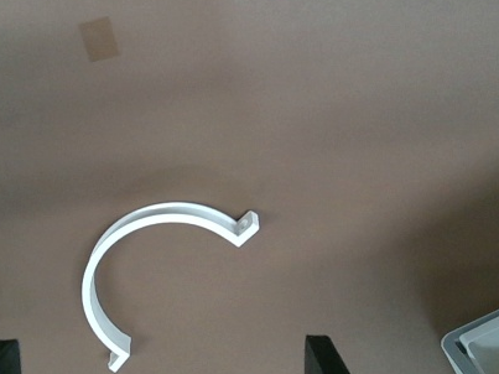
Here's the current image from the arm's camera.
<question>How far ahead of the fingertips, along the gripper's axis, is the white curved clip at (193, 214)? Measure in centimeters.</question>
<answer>23.8 centimeters</answer>
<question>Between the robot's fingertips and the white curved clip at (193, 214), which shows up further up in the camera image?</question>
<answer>the white curved clip at (193, 214)</answer>
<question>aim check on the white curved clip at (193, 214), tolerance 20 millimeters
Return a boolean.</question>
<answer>true</answer>
